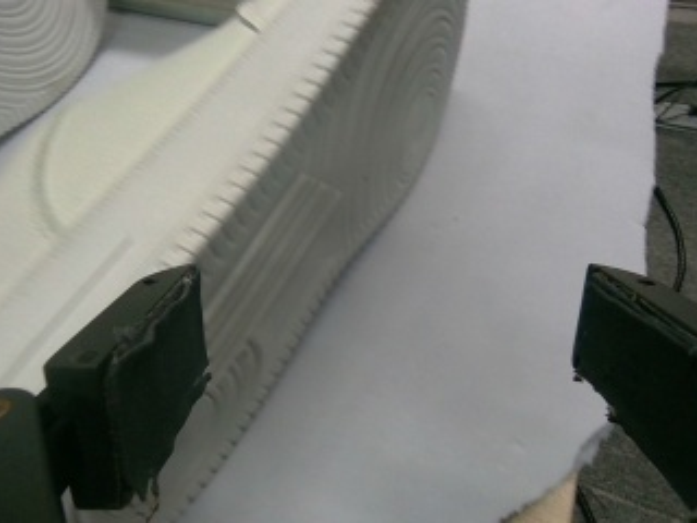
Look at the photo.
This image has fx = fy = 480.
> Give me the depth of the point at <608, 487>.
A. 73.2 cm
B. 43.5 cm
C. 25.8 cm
A. 73.2 cm
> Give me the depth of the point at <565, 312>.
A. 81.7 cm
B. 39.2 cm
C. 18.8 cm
C. 18.8 cm
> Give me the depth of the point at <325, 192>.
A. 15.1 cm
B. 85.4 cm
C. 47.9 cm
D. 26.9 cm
A. 15.1 cm
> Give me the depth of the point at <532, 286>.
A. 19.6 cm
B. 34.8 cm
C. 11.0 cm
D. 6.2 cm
A. 19.6 cm
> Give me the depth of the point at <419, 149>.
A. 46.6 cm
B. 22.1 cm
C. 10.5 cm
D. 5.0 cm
B. 22.1 cm
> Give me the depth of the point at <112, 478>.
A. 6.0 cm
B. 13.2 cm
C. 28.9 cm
A. 6.0 cm
